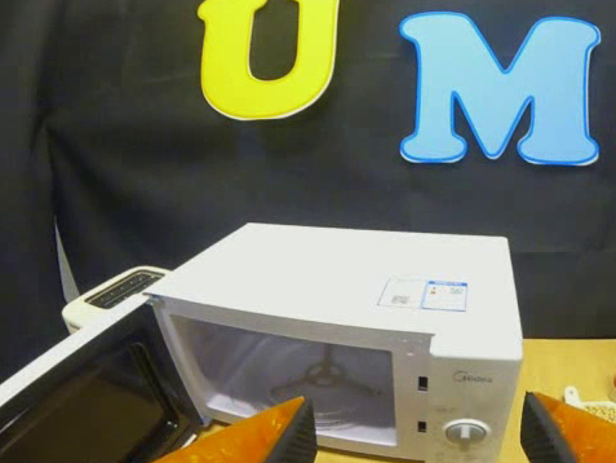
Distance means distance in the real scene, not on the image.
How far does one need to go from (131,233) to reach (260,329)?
0.586 metres

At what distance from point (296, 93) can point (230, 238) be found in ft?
1.007

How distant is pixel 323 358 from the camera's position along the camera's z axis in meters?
0.618

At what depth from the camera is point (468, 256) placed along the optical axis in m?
0.504

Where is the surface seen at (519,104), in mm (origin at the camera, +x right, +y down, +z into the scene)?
(340, -244, 592)

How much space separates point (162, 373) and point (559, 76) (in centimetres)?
78.7

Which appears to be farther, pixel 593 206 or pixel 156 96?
pixel 156 96

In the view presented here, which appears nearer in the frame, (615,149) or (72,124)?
(615,149)

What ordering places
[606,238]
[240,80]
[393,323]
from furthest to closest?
[240,80], [606,238], [393,323]

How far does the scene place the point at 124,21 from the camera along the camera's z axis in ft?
2.523

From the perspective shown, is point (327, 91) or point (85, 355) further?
point (327, 91)

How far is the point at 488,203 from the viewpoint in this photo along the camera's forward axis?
0.657m

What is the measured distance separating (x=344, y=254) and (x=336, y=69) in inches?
14.95

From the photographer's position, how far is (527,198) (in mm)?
630

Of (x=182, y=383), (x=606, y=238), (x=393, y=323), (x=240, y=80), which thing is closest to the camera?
(x=393, y=323)

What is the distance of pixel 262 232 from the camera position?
2.225 feet

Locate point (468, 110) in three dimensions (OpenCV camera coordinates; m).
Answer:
(0.258, -0.231, 0.627)

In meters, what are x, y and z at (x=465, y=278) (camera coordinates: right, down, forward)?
(0.176, 0.062, 0.442)

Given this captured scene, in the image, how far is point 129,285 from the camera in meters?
0.713

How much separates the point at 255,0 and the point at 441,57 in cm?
38.5

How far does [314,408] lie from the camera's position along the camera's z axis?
1.674 ft

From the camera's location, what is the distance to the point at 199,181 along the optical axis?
0.826m

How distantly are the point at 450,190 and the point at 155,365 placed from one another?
0.554 metres
